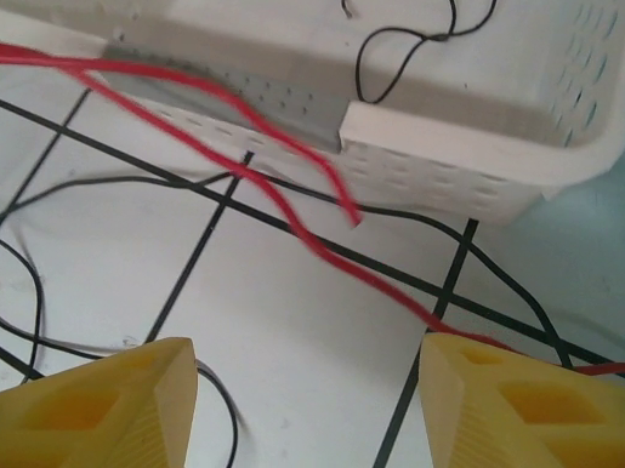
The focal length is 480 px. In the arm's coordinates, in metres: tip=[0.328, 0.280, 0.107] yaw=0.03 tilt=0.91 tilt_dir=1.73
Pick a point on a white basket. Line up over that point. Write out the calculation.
White basket: at (506, 115)
Where the gripper would land: (350, 381)
Offset right in the picture ≈ 0.072 m
Offset up in the picture ≈ 0.101 m
Picture right, in the arm's axes = (cos(yaw), sin(yaw)) = (cos(0.03), sin(0.03)) = (1.000, 0.030)
Picture up, in the arm's axes = (-sin(yaw), cos(yaw)) = (-0.030, 1.000)
Move = offset right × picture right + offset up × picture up = 0.072 × (1.000, 0.030) + 0.101 × (-0.030, 1.000) = (0.069, 0.103) m
New position = tip + move = (0.328, 0.280) + (0.069, 0.103) = (0.397, 0.383) m
Length of the move = √(0.069² + 0.103²) = 0.124 m
Lined up to begin with (within 0.02 m)? 0.124 ≥ 0.02, so no
